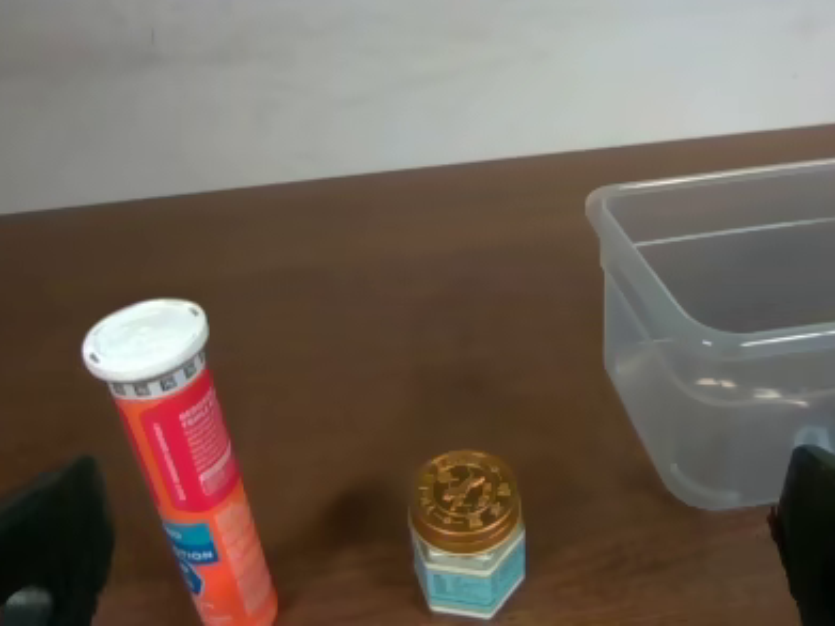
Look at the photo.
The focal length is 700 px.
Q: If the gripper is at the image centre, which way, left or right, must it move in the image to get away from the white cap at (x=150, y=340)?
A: Right.
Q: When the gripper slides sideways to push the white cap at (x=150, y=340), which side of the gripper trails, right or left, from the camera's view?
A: Right.
